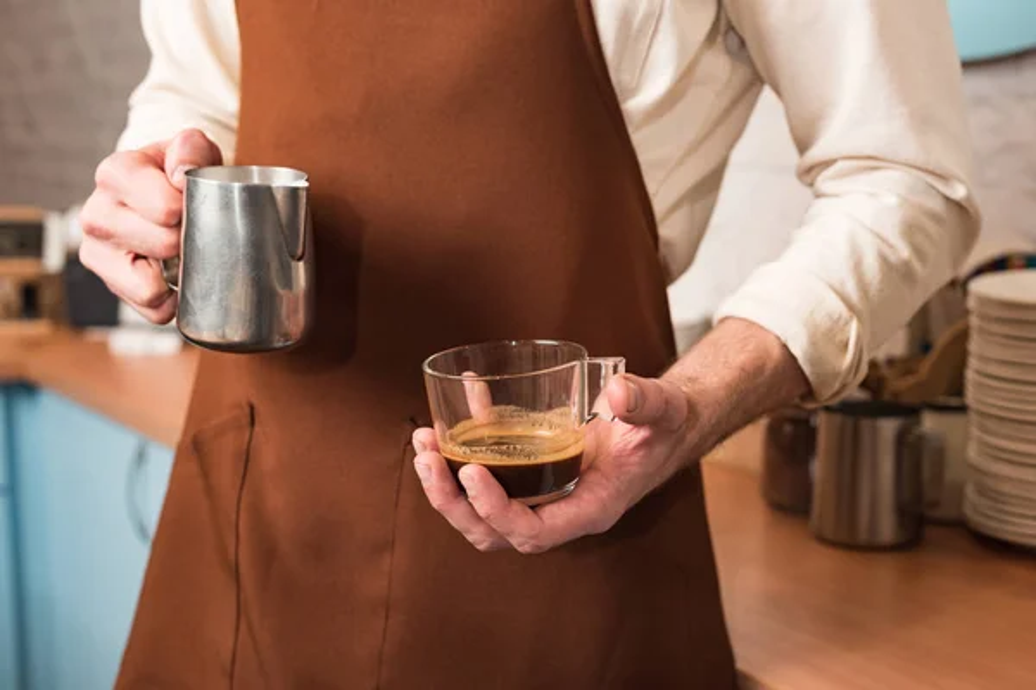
### The metal pitcher at (246, 259): how wide in centimetres? Use a full sentence.
The real-world width of the metal pitcher at (246, 259) is close to 7.1 cm.

### Judging by the image, how wide do you think the glass coffee cup at (518, 411) is in centimetres? Use a full sentence.
To grasp the glass coffee cup at (518, 411), the gripper must open about 8.2 cm.

